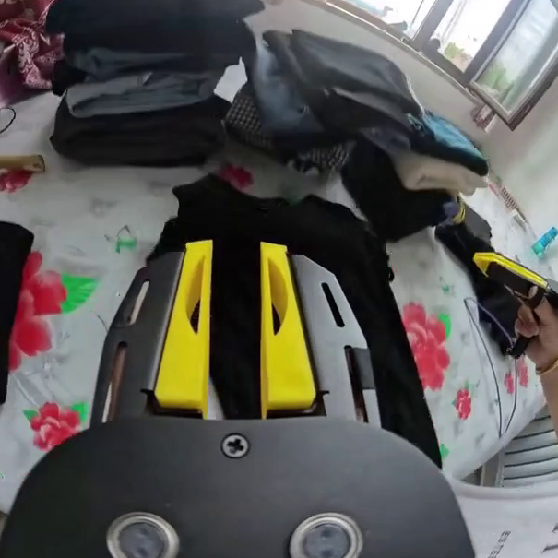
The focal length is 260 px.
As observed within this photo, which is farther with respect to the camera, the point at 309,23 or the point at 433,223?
the point at 309,23

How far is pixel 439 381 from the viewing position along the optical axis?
531mm

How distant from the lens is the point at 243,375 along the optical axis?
0.376 m

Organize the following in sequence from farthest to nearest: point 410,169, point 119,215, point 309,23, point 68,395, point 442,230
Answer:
point 309,23
point 442,230
point 410,169
point 119,215
point 68,395

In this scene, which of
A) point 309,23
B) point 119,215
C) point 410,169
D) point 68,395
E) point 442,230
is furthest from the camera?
point 309,23

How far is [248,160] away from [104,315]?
495mm

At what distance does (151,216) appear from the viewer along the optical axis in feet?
1.434

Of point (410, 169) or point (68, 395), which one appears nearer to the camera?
point (68, 395)

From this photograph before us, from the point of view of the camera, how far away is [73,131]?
343 millimetres

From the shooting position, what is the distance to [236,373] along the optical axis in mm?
373

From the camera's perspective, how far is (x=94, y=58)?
0.274 metres

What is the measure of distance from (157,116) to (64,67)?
0.858 feet

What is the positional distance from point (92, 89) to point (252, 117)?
1.124 feet

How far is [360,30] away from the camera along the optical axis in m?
1.107

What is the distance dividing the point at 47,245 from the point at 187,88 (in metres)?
0.424

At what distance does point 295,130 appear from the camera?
43.8 centimetres

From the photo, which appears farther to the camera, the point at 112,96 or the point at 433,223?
the point at 433,223

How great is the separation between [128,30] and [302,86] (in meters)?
0.340

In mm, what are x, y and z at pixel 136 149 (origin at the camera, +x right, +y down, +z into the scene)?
(-297, -269, 447)

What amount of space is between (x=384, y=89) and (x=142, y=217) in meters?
0.557

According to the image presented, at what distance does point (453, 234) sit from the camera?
0.771 m

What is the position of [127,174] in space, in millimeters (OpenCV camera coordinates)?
(-315, -214, 452)

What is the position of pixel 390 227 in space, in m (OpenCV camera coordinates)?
(0.306, -0.132, 0.667)
